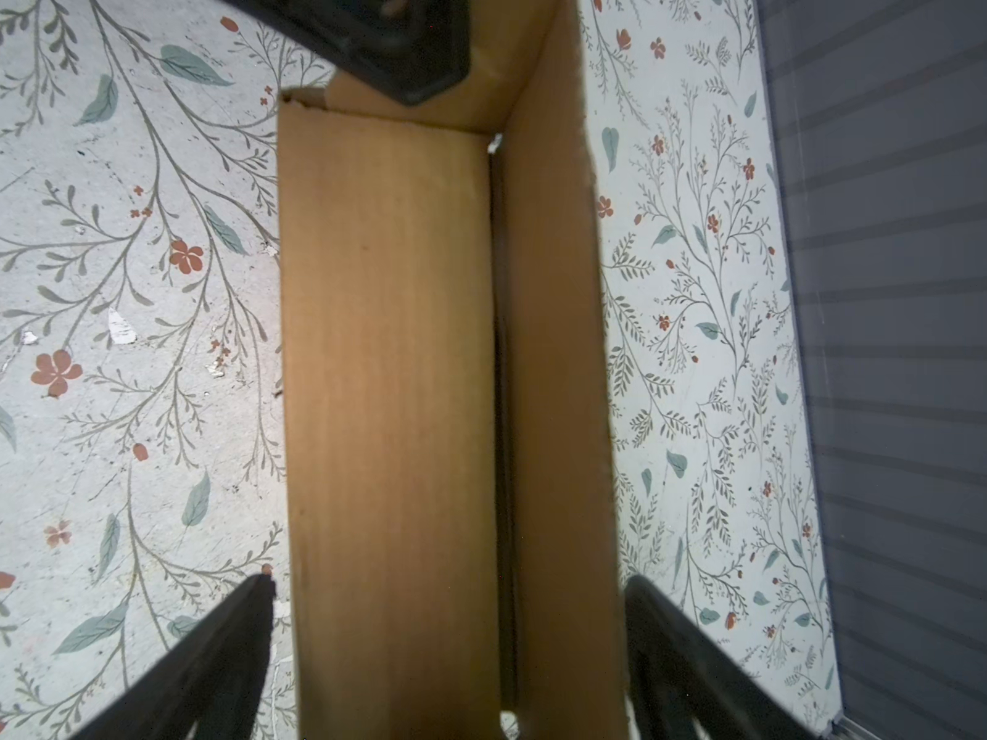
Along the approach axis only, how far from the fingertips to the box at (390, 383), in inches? 0.9 in
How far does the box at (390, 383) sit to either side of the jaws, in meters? left: 0.015 m
